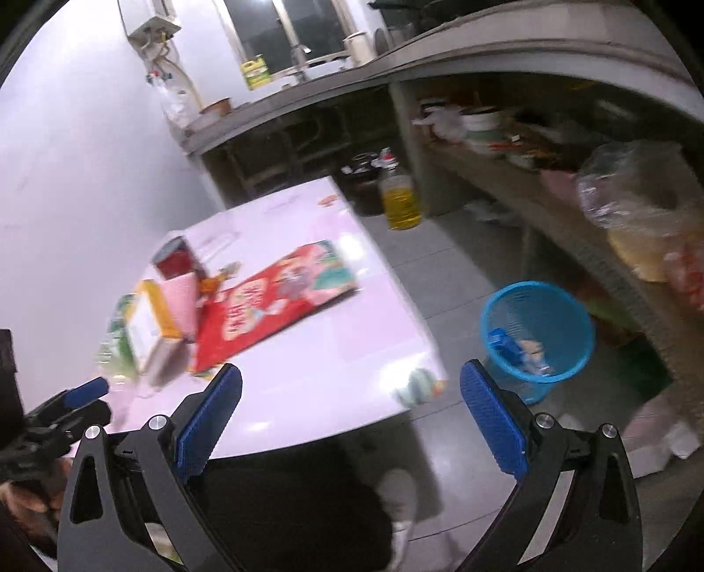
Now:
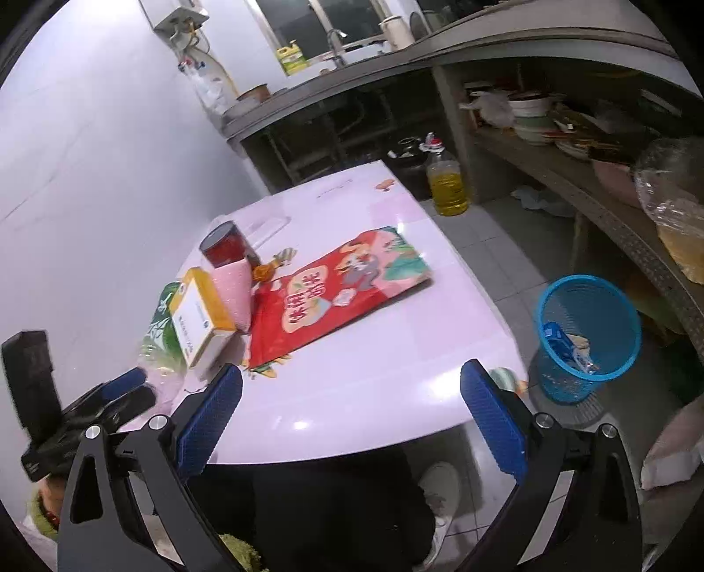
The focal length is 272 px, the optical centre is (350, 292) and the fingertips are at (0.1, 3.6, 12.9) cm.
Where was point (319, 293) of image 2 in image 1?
[257, 303]
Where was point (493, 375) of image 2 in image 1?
[410, 376]
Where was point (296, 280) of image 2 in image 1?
[238, 291]
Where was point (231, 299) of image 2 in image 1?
[179, 310]
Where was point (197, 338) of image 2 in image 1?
[147, 346]
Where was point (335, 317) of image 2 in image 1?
[268, 325]
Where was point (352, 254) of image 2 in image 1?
[288, 267]
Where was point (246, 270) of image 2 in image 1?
[193, 283]
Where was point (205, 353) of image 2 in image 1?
[154, 360]
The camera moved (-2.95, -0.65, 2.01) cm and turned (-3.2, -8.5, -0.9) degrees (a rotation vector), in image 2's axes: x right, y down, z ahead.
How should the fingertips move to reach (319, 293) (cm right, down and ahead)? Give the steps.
Match in image 1: (257, 303)
Lens distortion: too large to triangulate
Depth by eye: about 30.3 cm
Right of the camera = (x - centre x) * depth / focal length = (319 - 350) * 30.3 / 272 = -3.5 cm
Down from the camera = (y - centre y) * depth / focal length = (293 - 292) * 30.3 / 272 = 0.1 cm
Offset = (right, down, depth) - fingertips = (-3.5, 0.1, 30.3) - (0.1, 3.6, 12.9) = (-3.6, -3.5, 17.4) cm
Between the fingers? no
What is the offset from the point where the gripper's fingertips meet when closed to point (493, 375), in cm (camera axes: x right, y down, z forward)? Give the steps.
Match in image 1: (410, 376)
Lens distortion: too large to triangulate
Depth by eye: about 16.4 cm
Right of the camera: about 10.0 cm
Down from the camera: about 5.8 cm
Offset = (right, down, depth) - fingertips = (10.0, 5.8, 16.4) - (0.1, 3.6, 12.9) = (9.9, 2.2, 3.5) cm
Between the fingers? no
